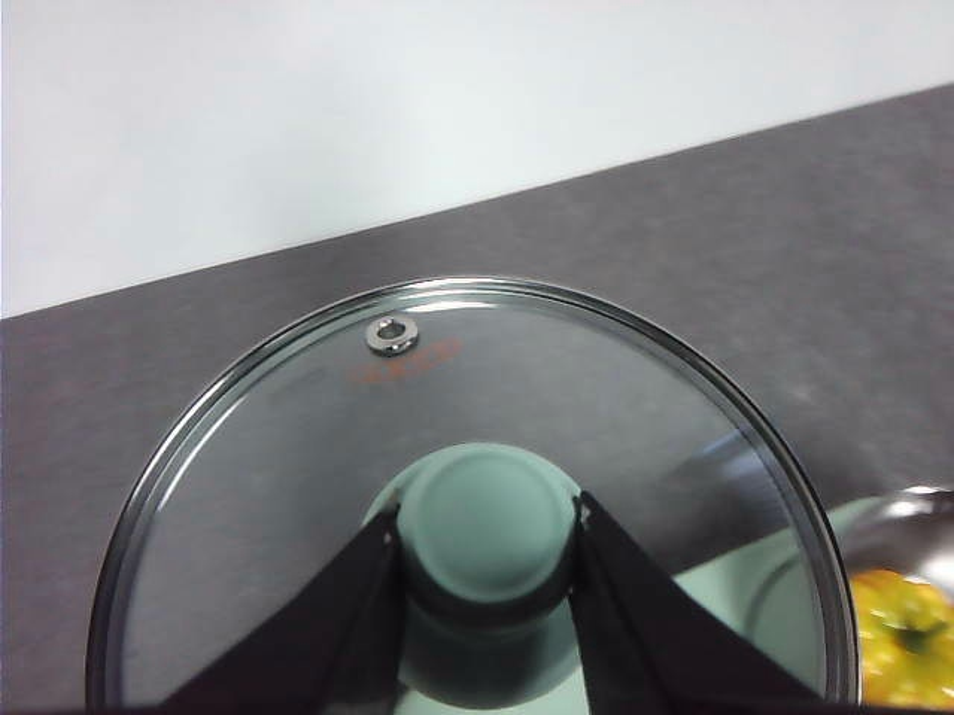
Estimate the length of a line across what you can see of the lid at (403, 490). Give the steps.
Actual size ≈ 15.4 cm
Edges: (133, 493), (808, 488)
Size in pixels = √((808 - 133)² + (493 - 488)²) = 675 px
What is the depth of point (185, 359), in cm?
51.3
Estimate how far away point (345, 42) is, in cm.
46.0
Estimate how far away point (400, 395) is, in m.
0.17
